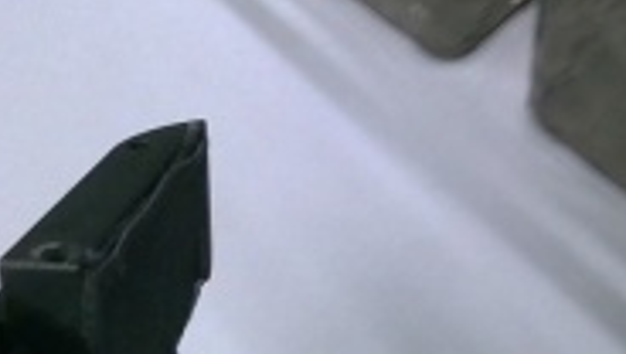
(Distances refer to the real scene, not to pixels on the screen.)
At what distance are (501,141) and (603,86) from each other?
0.040 meters

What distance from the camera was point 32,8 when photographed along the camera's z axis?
251 mm

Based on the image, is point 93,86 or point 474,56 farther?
point 93,86

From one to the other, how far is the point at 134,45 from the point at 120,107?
0.076 ft

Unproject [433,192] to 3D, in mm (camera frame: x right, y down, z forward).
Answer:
(31, 4, 188)

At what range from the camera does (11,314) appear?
69 millimetres

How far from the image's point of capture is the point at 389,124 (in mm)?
200

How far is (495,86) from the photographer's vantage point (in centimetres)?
20.0

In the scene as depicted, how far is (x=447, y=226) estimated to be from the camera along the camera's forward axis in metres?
0.182

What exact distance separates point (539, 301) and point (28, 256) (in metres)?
0.128

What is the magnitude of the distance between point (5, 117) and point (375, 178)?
4.54 inches

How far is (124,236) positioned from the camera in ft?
0.240

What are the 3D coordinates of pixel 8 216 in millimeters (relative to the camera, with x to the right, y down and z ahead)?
(-82, 10, 209)

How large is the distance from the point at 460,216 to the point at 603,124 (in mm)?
41

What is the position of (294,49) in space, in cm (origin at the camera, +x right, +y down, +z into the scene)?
(-0.5, -3.8, 22.0)

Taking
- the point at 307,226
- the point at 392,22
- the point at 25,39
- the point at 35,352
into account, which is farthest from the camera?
the point at 25,39

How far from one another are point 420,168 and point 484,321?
4.3cm

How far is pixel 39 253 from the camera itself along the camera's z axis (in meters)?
0.070

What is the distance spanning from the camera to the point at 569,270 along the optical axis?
0.560 ft

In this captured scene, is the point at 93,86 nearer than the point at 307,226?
No

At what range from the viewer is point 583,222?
0.175 m

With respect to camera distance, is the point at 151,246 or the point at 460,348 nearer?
the point at 151,246

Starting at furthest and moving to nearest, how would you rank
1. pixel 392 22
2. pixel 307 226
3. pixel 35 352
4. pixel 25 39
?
pixel 25 39, pixel 392 22, pixel 307 226, pixel 35 352
